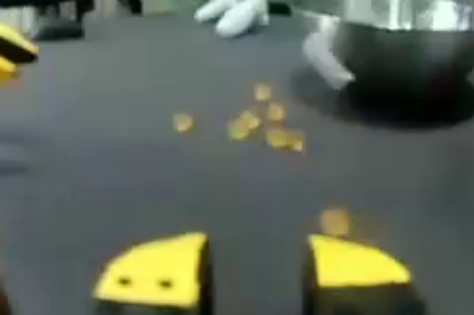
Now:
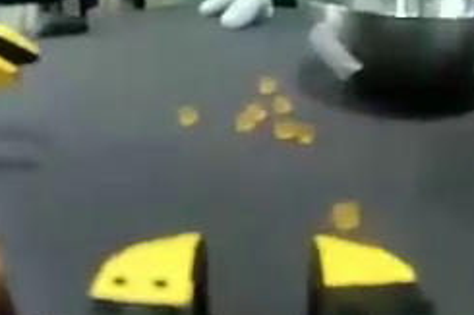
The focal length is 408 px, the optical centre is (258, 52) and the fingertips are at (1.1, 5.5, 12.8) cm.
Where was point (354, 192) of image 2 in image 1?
[346, 198]
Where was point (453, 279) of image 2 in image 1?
[441, 284]
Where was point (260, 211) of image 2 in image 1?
[251, 216]
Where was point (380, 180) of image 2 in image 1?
[373, 187]
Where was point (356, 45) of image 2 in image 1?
[349, 56]
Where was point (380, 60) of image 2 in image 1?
[372, 72]
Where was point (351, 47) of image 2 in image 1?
[343, 58]
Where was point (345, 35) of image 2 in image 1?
[338, 46]
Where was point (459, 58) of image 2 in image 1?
[450, 70]
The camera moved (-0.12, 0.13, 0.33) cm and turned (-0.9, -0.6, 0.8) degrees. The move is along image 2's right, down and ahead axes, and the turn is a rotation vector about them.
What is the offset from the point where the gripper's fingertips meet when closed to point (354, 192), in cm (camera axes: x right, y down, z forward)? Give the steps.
Match in image 1: (346, 198)
Lens distortion: too large to triangulate
Estimated depth ≈ 22.6 cm
Right of the camera ≈ 5.7 cm
Down from the camera ≈ 8.3 cm
Offset = (right, down, depth) - fingertips = (5.7, 8.3, 22.6) - (1.1, 5.5, 12.8) = (4.6, 2.8, 9.8) cm
If I closed now, would that point be between the fingertips? no
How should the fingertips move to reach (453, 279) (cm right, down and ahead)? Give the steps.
Match in image 1: (441, 284)
Lens distortion: too large to triangulate
Estimated depth ≈ 15.1 cm
Right of the camera ≈ 9.0 cm
Down from the camera ≈ 10.5 cm
Offset = (right, down, depth) - fingertips = (9.0, 10.5, 15.1) - (1.1, 5.5, 12.8) = (7.9, 5.0, 2.3) cm
If I closed now, would that point be between the fingertips? no
